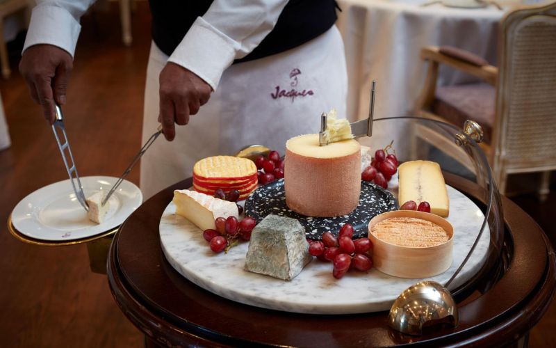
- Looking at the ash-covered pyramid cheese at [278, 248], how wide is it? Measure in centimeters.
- 8.0 centimeters or so.
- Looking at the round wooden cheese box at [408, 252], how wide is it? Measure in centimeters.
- 10.2 centimeters or so.
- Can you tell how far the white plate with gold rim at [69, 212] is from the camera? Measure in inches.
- Roughly 59.1 inches.
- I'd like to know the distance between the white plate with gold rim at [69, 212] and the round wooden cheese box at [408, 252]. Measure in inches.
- The distance is about 23.0 inches.
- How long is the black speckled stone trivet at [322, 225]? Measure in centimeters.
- Probably 22.2 centimeters.
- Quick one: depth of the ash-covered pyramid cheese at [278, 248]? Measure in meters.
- Looks like 1.207 meters.
